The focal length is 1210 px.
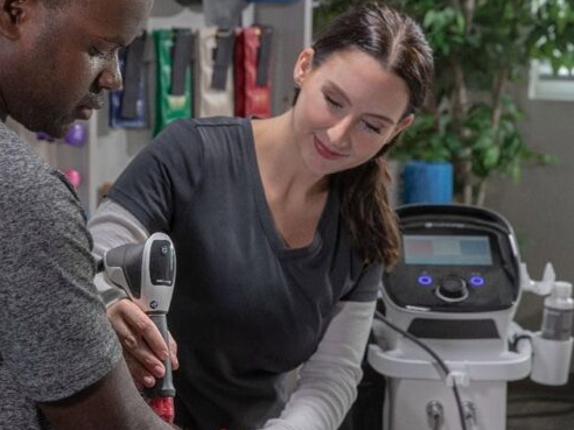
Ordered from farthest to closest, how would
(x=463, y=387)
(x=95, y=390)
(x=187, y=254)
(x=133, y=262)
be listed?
(x=463, y=387)
(x=187, y=254)
(x=133, y=262)
(x=95, y=390)

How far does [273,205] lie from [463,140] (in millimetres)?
2131

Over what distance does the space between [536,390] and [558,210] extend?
0.62m

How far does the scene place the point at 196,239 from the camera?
1691mm

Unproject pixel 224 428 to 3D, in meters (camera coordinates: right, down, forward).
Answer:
(-0.09, 0.31, 1.78)

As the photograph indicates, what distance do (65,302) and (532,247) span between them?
338cm

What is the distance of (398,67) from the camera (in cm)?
170

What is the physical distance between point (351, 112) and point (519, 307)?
104 inches

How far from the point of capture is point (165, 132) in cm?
175

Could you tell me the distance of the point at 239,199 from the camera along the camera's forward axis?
67.6 inches

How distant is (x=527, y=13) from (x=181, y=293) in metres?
2.34

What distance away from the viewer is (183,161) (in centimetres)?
170

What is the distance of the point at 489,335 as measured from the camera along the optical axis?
2.32 m

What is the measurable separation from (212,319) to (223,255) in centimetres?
9

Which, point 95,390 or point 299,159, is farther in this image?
point 299,159

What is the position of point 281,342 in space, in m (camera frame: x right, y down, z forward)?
(-0.01, 0.18, 1.72)

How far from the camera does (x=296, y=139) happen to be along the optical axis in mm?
1727

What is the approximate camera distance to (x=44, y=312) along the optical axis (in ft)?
3.03

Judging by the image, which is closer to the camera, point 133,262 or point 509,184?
point 133,262

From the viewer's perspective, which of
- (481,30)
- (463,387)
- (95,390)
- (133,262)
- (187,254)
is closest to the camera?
(95,390)

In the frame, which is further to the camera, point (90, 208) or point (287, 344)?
point (90, 208)

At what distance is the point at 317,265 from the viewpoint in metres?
1.73

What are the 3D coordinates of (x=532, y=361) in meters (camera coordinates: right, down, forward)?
(0.49, 0.29, 2.44)
